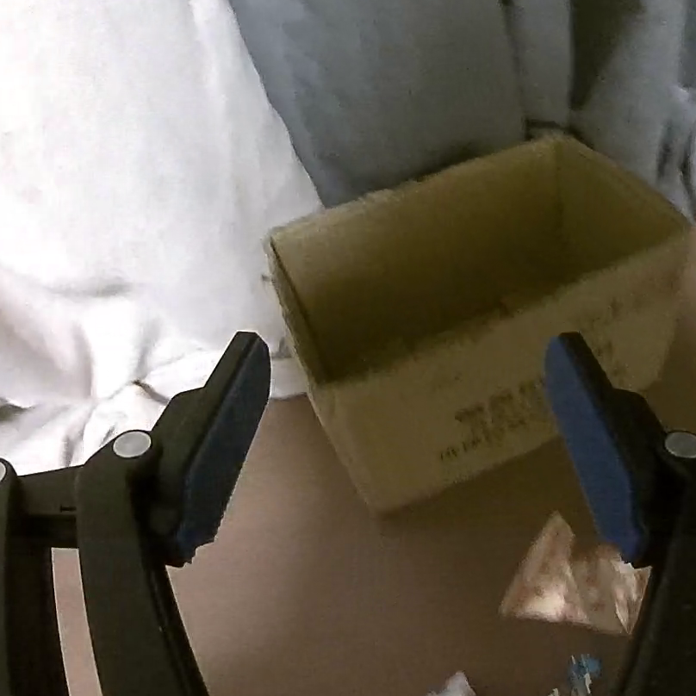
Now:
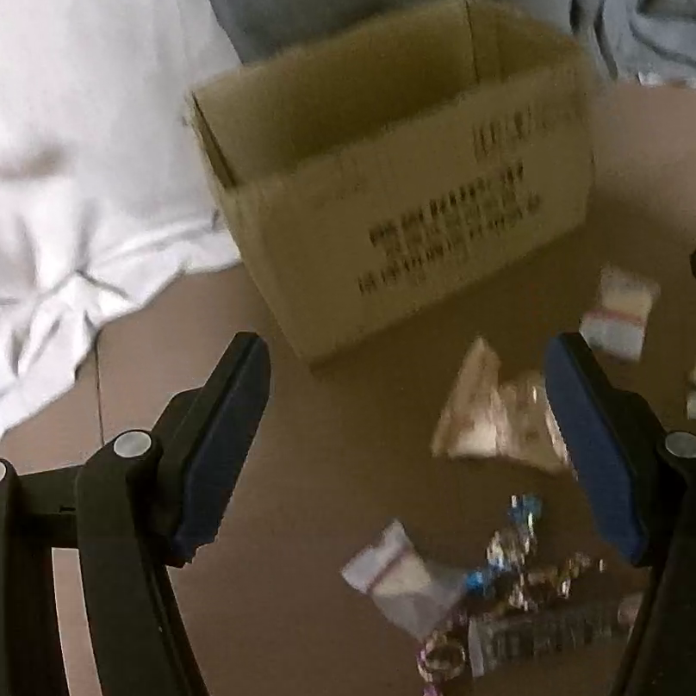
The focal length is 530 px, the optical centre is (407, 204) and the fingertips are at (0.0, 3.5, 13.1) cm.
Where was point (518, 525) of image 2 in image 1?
[575, 682]
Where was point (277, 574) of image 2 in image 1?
out of view
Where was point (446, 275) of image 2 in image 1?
[526, 437]
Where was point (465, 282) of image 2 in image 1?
[545, 440]
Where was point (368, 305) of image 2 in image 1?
[446, 468]
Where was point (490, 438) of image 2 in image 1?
[557, 604]
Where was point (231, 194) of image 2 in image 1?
[323, 383]
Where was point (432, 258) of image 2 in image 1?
[514, 428]
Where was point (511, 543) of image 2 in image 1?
out of view
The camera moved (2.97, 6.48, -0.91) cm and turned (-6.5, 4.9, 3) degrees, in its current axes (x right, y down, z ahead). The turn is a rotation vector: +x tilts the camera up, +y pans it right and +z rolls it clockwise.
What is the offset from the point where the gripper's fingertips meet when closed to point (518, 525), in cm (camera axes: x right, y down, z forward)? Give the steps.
In image 1: (575, 682)
Lens distortion: too large to triangulate
Depth by eye ≈ 23.2 cm
Right of the camera ≈ 5.7 cm
Down from the camera ≈ 16.5 cm
From the fingertips = (right, down, depth) − fingertips = (5.7, 16.5, 23.2) − (0.0, 3.5, 13.1) = (5.7, 13.0, 10.1) cm
Is that point where the fingertips would close? no
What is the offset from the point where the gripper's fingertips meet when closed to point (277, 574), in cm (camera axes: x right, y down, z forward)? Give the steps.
In image 1: out of view, so can't triangulate
Depth by eye ≈ 23.0 cm
Right of the camera ≈ -7.0 cm
Down from the camera ≈ 20.0 cm
From the fingertips = (right, down, depth) − fingertips = (-7.0, 20.0, 23.0) − (0.0, 3.5, 13.1) = (-7.0, 16.5, 9.9) cm
Is that point where the fingertips would close? no
